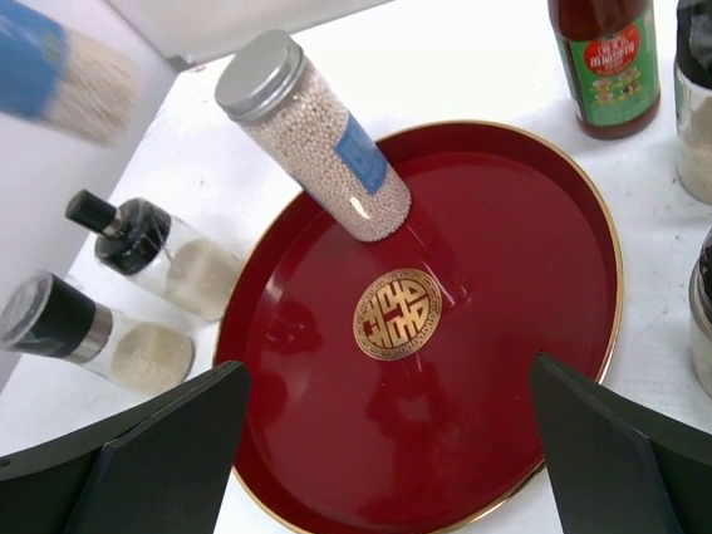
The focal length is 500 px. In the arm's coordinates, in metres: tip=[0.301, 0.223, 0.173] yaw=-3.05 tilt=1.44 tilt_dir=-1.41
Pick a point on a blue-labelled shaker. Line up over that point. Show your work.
Blue-labelled shaker: pixel (44, 68)
Spot straight below the gripper: (525, 468)
Gap right in the image ~ -0.176 m
Gap up in the image ~ 0.189 m
Image right, in the arm's axes = (cos(yaw), sin(yaw)) = (cos(-3.05), sin(-3.05)) = (-0.996, -0.091)
Image up, in the arm's axes = (-sin(yaw), cos(yaw)) = (0.091, -0.996)
Move = gap right * image right + gap up * image up = -0.176 * (-0.996, -0.091) + 0.189 * (0.091, -0.996) = (0.192, -0.172) m
Target = tip + move = (0.301, 0.223) + (0.192, -0.172) = (0.493, 0.051) m
Distance to move = sqrt(0.192**2 + (-0.172)**2) = 0.258 m
Lined up before the move (within 0.02 m)? 0.258 >= 0.02, so no
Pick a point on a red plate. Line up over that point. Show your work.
Red plate: pixel (502, 314)
Spot straight below the gripper: (525, 468)
Gap right in the image ~ -0.002 m
Gap up in the image ~ 0.095 m
Image right, in the arm's axes = (cos(yaw), sin(yaw)) = (cos(-3.05), sin(-3.05)) = (-0.996, -0.091)
Image up, in the arm's axes = (-sin(yaw), cos(yaw)) = (0.091, -0.996)
Move = gap right * image right + gap up * image up = -0.002 * (-0.996, -0.091) + 0.095 * (0.091, -0.996) = (0.011, -0.094) m
Target = tip + move = (0.301, 0.223) + (0.011, -0.094) = (0.312, 0.129) m
Distance to move = sqrt(0.011**2 + (-0.094)**2) = 0.095 m
Lined up before the move (within 0.02 m)? 0.095 >= 0.02, so no
